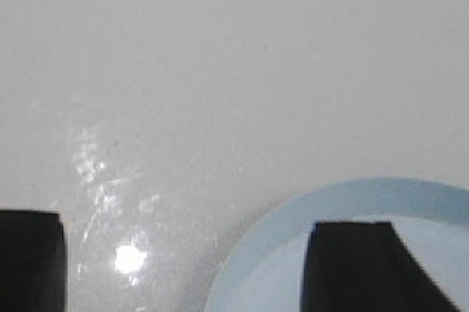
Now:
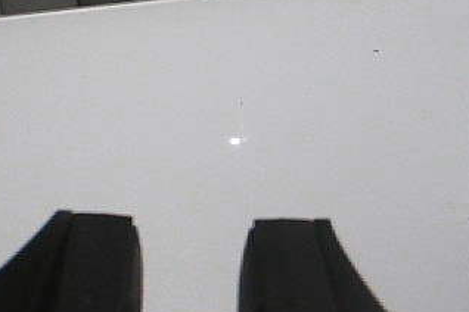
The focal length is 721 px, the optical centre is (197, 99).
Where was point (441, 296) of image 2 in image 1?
out of view
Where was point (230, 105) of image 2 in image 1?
out of view
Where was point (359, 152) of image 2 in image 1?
out of view
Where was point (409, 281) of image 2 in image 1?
out of view
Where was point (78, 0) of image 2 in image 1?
out of view
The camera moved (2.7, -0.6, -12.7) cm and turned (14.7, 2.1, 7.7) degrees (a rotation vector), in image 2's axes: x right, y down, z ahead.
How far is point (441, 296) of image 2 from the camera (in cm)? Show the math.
In image 1: out of view, so can't triangulate
Depth ≈ 46.7 cm
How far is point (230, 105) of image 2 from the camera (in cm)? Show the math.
In image 1: out of view, so can't triangulate
Depth ≈ 67.1 cm
